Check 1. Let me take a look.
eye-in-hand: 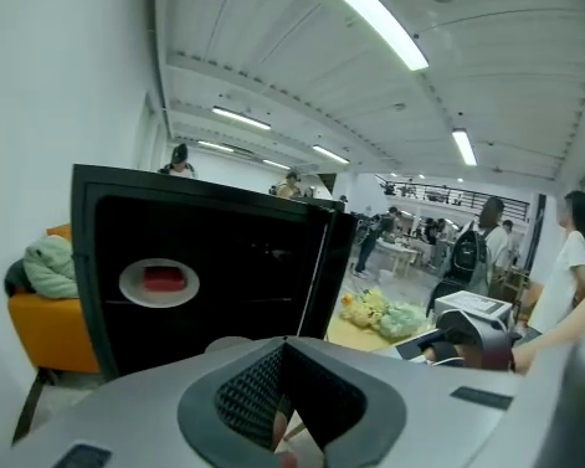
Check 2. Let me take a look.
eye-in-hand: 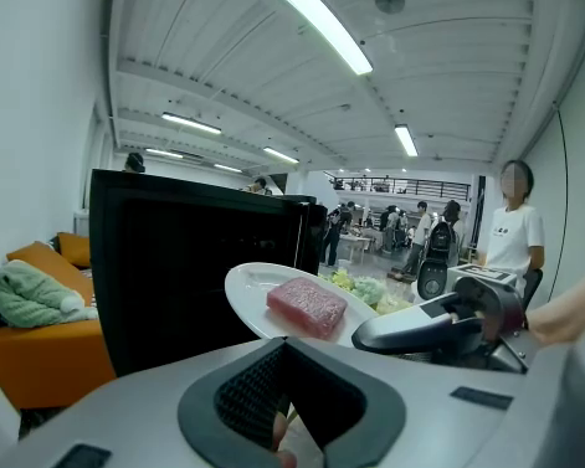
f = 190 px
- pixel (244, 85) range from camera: 240 cm
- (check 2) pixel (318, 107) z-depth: 287 cm
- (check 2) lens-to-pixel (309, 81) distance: 223 cm
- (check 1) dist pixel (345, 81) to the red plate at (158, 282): 306 cm
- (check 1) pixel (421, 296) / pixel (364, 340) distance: 346 cm
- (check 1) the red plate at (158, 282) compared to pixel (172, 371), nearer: pixel (172, 371)
